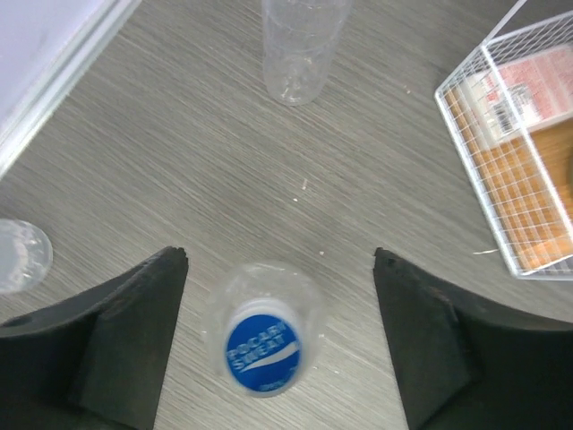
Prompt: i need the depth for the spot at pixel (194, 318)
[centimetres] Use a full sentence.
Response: Seen from the camera, the spot at pixel (194, 318) lies at a depth of 31.5 cm.

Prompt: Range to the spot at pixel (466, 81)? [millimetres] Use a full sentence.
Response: Seen from the camera, the spot at pixel (466, 81) lies at a depth of 320 mm.

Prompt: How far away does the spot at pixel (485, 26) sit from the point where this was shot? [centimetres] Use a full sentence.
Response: The distance from the camera to the spot at pixel (485, 26) is 37.1 cm.

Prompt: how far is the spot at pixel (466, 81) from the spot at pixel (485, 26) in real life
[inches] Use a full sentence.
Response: The 3D distance between the spot at pixel (485, 26) and the spot at pixel (466, 81) comes to 4.2 in.

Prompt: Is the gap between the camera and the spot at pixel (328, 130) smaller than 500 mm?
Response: yes

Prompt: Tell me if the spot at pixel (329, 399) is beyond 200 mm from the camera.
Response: yes

